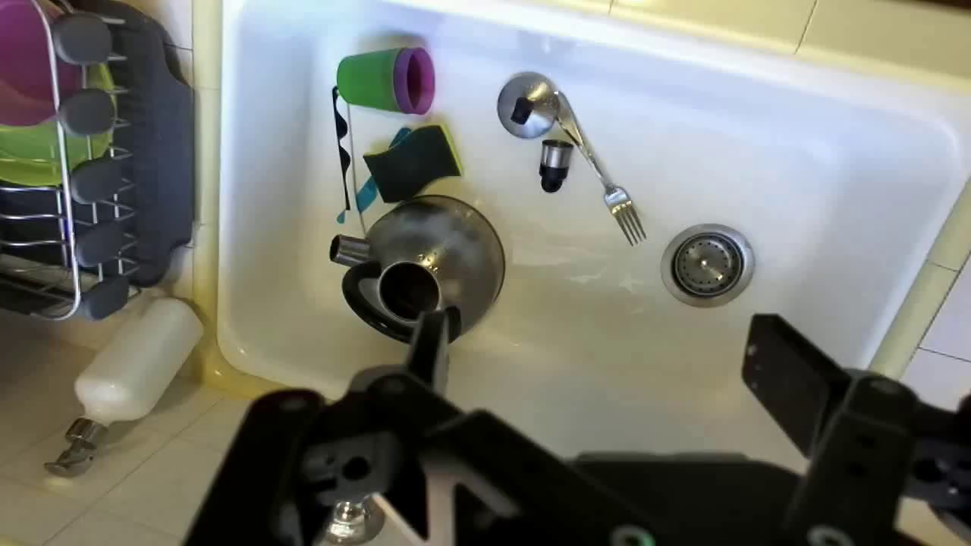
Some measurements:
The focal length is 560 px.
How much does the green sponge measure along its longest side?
0.114 m.
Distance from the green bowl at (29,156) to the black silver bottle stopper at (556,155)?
0.551 m.
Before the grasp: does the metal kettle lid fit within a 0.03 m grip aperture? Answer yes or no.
No.
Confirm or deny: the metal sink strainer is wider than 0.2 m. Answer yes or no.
No.
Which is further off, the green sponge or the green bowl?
The green sponge.
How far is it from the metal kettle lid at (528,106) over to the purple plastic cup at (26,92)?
0.494 m.
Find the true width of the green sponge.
0.065 m.
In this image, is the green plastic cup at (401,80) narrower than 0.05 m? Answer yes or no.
No.
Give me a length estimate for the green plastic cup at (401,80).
0.117 m.
